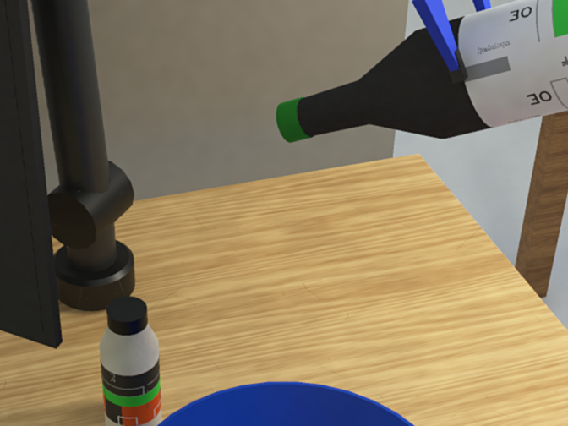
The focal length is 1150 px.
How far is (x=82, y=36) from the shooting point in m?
0.892

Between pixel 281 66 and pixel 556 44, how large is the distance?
561mm

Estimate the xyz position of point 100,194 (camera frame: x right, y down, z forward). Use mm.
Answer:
(-155, -15, 968)

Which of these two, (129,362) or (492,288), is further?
(492,288)

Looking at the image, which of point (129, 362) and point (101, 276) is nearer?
point (129, 362)

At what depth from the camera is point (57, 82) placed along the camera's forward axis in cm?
90.5

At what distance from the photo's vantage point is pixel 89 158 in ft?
3.102

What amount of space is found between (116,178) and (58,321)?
0.807 ft

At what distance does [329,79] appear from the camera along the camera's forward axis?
1263mm

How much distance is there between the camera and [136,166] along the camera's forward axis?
48.82 inches

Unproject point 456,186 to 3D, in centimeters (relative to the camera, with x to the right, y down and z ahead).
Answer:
(40.4, -6.3, 271.5)

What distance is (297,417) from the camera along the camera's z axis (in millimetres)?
887

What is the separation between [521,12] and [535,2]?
10mm

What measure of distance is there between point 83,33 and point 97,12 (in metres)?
0.242

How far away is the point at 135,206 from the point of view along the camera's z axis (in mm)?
1154

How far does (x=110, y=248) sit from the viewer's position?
100.6 cm

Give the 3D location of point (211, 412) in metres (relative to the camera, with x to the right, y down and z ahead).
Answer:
(-0.055, 0.152, 0.871)

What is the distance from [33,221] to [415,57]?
26.6 cm

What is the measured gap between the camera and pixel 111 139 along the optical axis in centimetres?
121.1

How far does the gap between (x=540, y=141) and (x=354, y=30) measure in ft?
3.365
